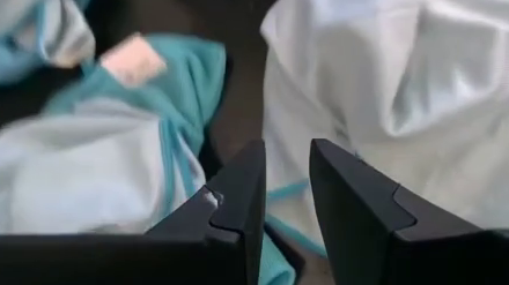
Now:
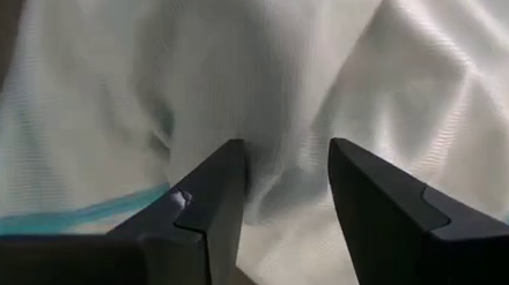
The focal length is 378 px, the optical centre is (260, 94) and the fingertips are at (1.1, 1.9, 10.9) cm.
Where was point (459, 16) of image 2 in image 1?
[488, 4]
